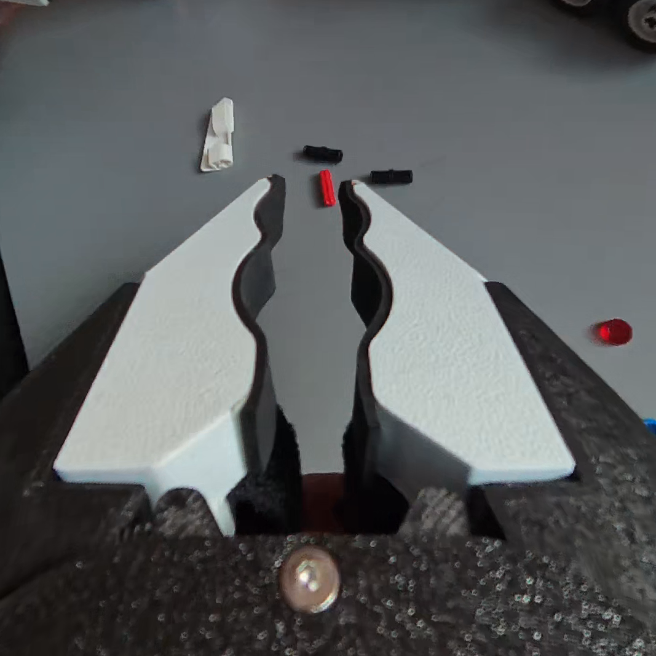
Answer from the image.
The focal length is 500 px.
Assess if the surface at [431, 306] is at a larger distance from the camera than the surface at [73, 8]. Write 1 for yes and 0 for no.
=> 0
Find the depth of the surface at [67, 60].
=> 24.7 cm, roughly.
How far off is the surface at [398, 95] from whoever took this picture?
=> Roughly 19.4 cm from the viewpoint.
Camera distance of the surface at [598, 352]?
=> About 15.8 cm.
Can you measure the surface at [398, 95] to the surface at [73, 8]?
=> approx 21.0 cm
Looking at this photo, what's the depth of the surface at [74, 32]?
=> About 25.1 cm from the camera.
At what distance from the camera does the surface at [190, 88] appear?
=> Roughly 22.2 cm.
